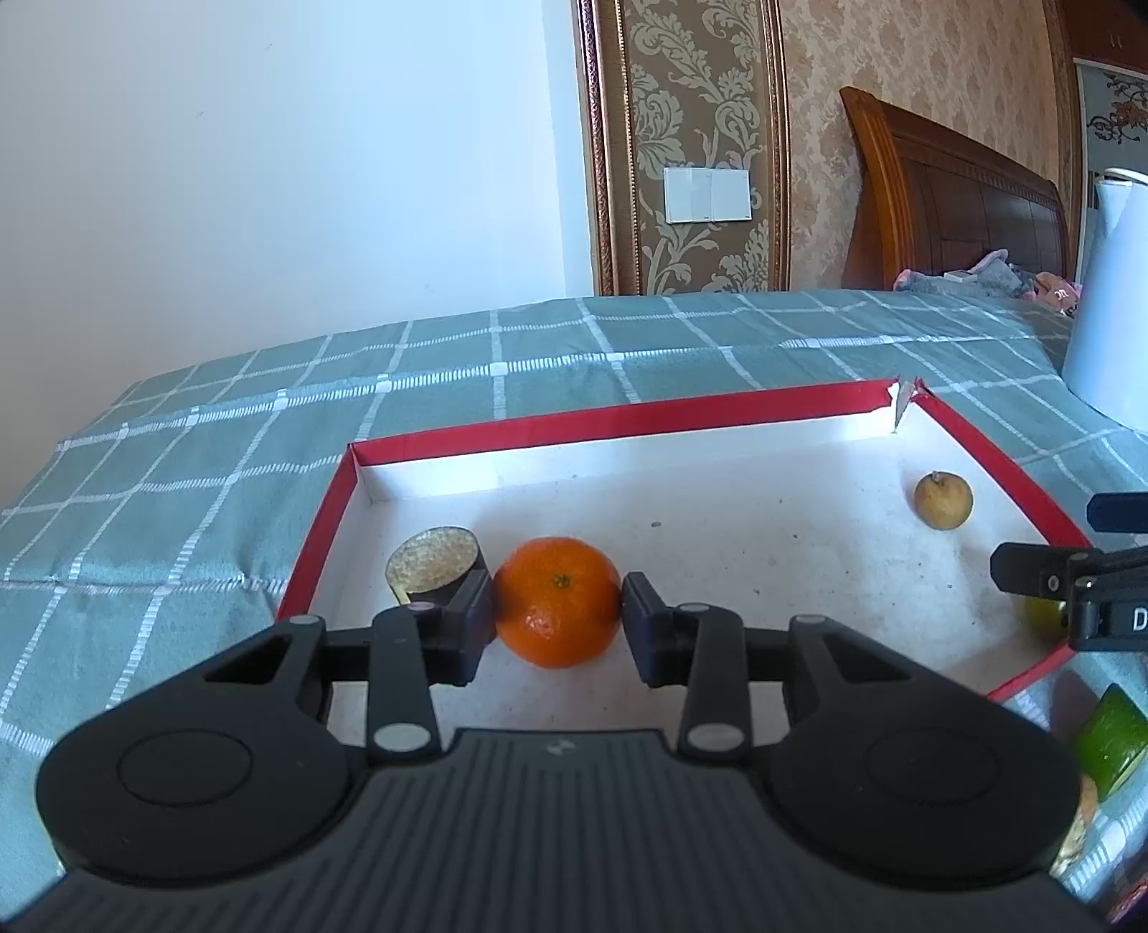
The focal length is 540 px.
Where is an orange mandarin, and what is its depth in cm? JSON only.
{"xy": [558, 603], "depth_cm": 14.4}
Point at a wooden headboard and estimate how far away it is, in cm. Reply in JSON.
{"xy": [955, 209], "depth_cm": 95.2}
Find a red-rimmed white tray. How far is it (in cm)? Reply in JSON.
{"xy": [496, 431], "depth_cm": 25.9}
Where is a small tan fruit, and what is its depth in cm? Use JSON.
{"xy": [942, 499], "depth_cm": 19.5}
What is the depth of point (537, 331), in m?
0.472
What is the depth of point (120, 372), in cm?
60.3
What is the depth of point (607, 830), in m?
0.045
